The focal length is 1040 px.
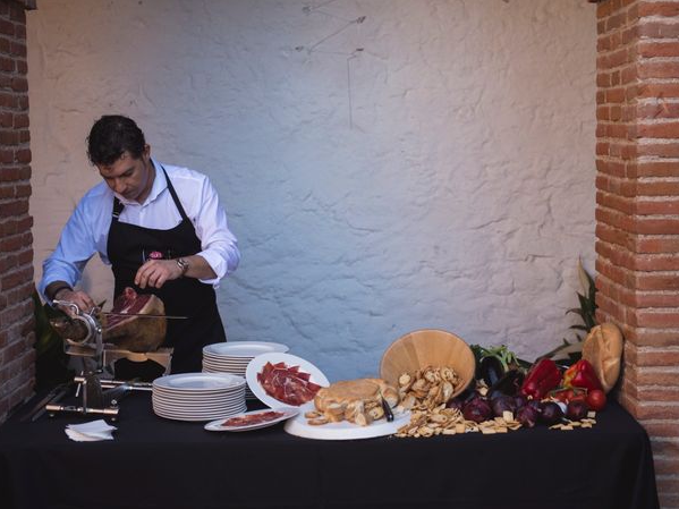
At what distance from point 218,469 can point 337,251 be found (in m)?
2.66

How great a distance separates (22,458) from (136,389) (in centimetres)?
65

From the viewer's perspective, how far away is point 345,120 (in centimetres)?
609

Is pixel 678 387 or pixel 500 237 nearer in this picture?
pixel 678 387

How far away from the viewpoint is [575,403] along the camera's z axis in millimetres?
3923

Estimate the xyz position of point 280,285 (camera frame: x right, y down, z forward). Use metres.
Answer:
(-0.35, 0.18, 6.20)

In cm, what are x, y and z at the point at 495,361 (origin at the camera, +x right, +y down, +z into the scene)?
(66, 45, 439)

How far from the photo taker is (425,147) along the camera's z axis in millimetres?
6116

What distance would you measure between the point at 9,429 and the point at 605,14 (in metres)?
3.04

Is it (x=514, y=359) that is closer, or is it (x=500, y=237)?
(x=514, y=359)

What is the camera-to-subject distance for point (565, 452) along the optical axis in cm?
372

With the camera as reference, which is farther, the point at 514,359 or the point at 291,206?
the point at 291,206

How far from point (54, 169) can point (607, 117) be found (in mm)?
3223

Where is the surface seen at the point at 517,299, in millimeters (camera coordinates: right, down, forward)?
(1066, 272, 6233)

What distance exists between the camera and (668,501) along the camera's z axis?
168 inches

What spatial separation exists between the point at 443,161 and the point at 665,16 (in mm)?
2162

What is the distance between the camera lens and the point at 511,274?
6.22 metres

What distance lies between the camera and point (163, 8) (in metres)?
6.04

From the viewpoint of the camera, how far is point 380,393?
3863mm

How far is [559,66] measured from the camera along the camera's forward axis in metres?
6.09

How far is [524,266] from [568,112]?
0.94 meters
